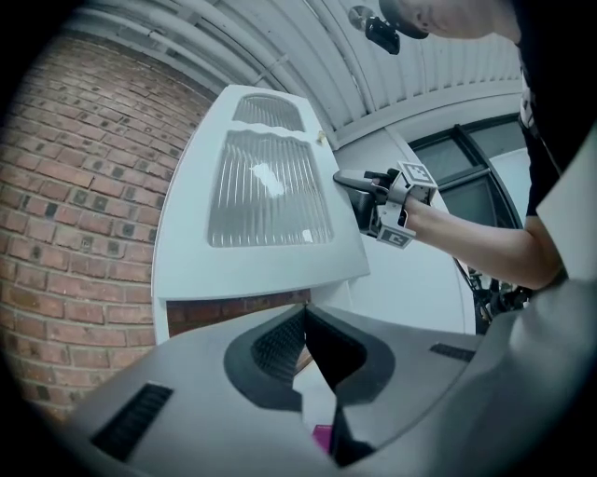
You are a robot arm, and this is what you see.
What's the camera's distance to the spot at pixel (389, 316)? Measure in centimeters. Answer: approximately 92.9 cm
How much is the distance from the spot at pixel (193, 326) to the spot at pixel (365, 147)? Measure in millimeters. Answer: approximately 1956 mm
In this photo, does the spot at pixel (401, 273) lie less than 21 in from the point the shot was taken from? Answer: nope
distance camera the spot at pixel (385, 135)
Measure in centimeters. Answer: approximately 122.9 cm
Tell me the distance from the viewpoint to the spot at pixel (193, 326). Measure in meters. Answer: approximately 0.328 m
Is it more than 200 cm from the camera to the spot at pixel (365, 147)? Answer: nope
